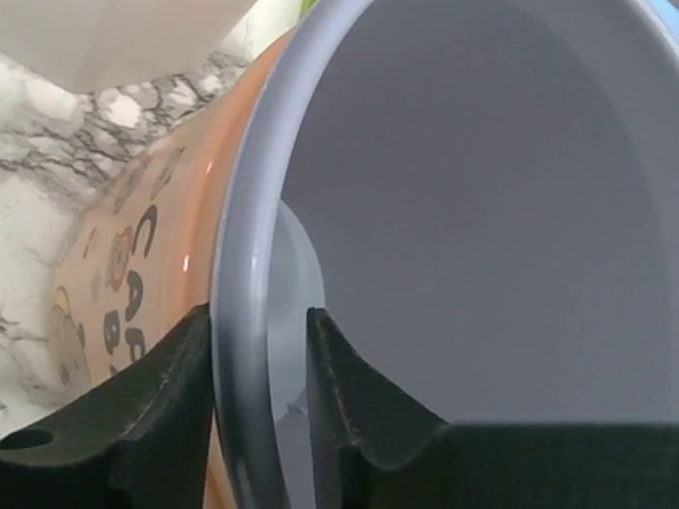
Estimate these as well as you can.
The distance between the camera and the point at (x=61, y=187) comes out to 36.7 cm.
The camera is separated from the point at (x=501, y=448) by 3.4 cm.
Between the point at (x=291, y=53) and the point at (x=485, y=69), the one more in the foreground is the point at (x=291, y=53).
